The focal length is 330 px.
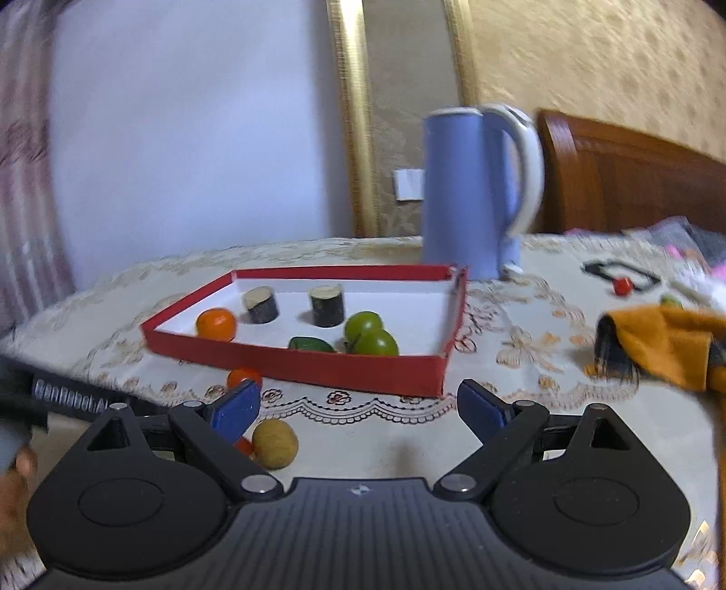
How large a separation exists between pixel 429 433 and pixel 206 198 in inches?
42.62

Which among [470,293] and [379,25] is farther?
[379,25]

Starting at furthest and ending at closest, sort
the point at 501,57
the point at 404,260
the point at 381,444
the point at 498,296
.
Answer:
the point at 501,57 → the point at 404,260 → the point at 498,296 → the point at 381,444

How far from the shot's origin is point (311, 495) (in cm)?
5.3

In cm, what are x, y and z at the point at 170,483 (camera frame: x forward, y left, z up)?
(5.1, 3.6, -3.4)

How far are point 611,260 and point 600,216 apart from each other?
2.004 ft

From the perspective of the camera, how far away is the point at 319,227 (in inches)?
42.20

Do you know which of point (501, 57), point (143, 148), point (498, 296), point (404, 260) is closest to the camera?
point (498, 296)

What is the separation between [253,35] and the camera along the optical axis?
82.2 cm

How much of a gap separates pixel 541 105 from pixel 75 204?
179.2 centimetres

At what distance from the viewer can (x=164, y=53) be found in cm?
80.9

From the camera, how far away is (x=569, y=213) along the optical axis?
0.887 metres

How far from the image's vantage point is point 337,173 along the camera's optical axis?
1.015m

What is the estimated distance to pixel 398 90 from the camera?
33.29 inches

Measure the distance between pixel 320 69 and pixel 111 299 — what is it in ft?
2.903

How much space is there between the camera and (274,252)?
0.710 m

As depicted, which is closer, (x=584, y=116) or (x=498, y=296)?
(x=498, y=296)

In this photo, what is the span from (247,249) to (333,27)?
70.8 centimetres

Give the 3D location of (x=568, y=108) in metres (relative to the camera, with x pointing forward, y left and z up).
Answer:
(0.888, -0.746, 0.689)

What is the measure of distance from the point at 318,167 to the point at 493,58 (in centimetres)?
70.4

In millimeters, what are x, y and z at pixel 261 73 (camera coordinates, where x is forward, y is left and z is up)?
(881, 312, 737)

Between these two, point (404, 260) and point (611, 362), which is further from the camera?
point (404, 260)

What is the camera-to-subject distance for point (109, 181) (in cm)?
96.3
